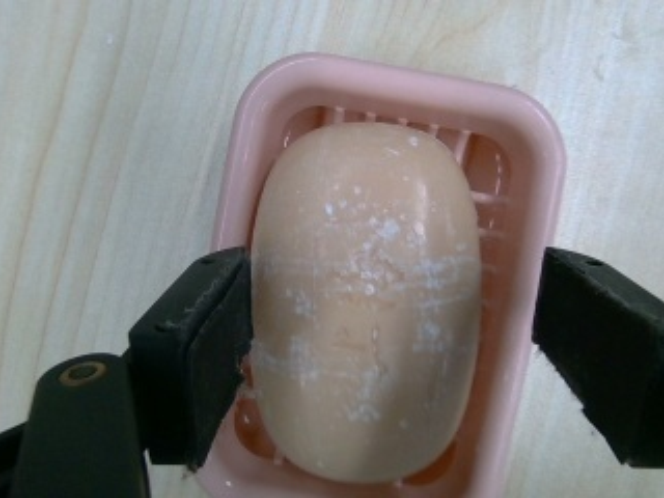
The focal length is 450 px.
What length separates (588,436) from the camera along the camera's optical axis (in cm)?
14.4

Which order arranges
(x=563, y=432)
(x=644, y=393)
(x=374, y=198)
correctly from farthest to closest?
(x=563, y=432) → (x=374, y=198) → (x=644, y=393)

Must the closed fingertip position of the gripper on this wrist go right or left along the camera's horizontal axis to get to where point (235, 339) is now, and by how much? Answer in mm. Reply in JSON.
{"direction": "left", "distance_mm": 33}

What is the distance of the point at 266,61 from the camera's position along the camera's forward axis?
0.473 ft

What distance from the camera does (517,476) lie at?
146 millimetres

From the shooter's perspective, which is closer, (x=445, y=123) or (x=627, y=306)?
(x=627, y=306)

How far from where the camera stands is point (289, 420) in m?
0.106

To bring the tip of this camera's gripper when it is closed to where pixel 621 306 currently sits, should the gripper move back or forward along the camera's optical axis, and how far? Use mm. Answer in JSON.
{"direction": "back", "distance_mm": 42}

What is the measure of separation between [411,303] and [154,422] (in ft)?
0.183

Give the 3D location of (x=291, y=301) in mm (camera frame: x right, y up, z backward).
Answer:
(-8, -10, -87)

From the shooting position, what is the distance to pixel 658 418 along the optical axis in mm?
65

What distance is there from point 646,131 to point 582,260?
80 mm

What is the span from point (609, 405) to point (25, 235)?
17.2cm

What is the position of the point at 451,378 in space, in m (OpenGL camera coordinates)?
(0.028, -0.030, -0.104)

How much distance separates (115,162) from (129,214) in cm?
1.7

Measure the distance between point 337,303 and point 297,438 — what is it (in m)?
0.040

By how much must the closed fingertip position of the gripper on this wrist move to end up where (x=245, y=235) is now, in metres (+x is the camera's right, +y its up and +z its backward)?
(-0.039, 0.011, -0.014)

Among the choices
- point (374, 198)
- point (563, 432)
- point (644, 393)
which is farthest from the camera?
point (563, 432)

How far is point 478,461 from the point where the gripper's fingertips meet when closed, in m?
0.054

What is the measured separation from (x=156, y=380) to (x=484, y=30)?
135mm

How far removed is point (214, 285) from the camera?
8.0 centimetres

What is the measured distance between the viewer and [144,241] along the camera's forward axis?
0.151 m

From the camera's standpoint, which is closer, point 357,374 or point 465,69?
point 357,374

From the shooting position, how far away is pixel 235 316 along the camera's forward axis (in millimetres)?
85

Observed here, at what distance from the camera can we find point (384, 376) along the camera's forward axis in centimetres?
10.2

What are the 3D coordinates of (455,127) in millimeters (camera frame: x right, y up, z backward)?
(34, 33, -122)
